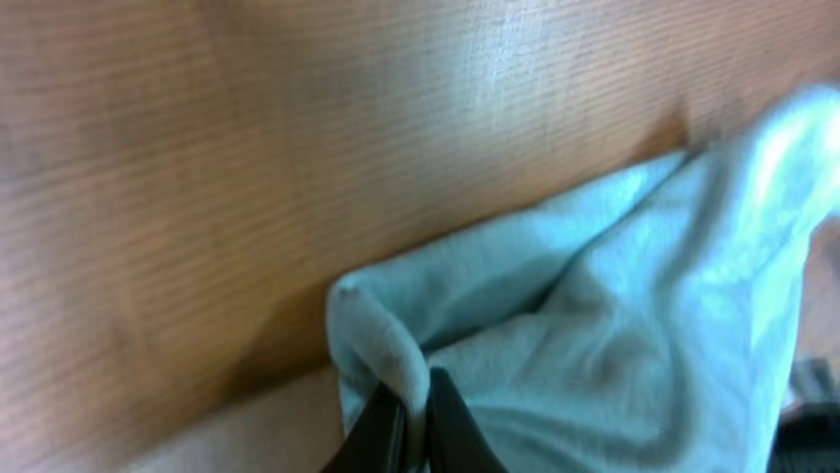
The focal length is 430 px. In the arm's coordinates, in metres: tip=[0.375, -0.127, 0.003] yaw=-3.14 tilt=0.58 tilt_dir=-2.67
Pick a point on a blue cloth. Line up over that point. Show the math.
Blue cloth: pixel (393, 348)
Where the gripper would land: (382, 355)
Offset right in the image ≈ -0.007 m (measured parallel to the ground, though from here the point appears right of the landing spot)
Offset up in the image ≈ 0.011 m
Image right, in the arm's axes = (cos(yaw), sin(yaw)) = (cos(-3.14), sin(-3.14)) = (-1.000, -0.002)
Image up, in the arm's axes = (-sin(yaw), cos(yaw)) = (0.002, -1.000)
Move = offset right * image right + offset up * image up = -0.007 * (-1.000, -0.002) + 0.011 * (0.002, -1.000) = (0.007, -0.011) m
Goal = tip + move = (0.375, -0.127) + (0.007, -0.011) = (0.382, -0.138) m
Distance to move = sqrt(0.007^2 + (-0.011)^2) = 0.013 m
Already lined up (within 0.02 m)? 0.013 < 0.02, so yes
